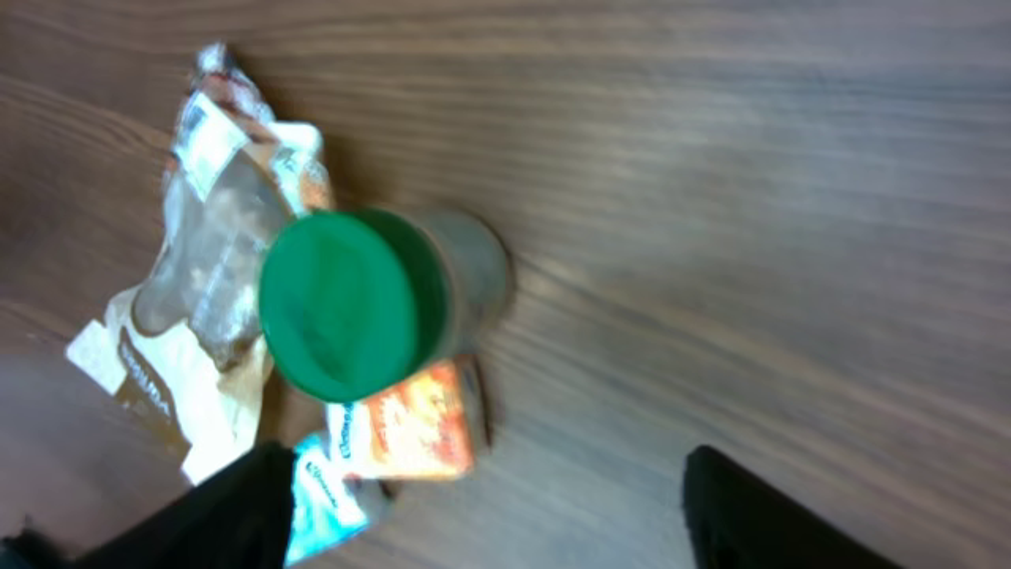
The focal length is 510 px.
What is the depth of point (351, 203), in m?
0.262
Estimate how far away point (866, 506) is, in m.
0.189
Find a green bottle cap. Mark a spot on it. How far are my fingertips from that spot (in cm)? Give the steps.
Where the fingertips would meet: at (500, 470), depth ≈ 9.5 cm
Green bottle cap: at (353, 282), depth ≈ 16.3 cm
Ahead = object depth − fingertip depth = 16.3 − 9.5 = 6.8 cm
Right of the fingertips ≈ -4.7 cm
Down from the fingertips ≈ -3.5 cm
Straight-line distance = √(ahead² + right² + down²) = √(6.8² + (-4.7)² + (-3.5)²) = 9.0 cm
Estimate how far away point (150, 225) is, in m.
0.325
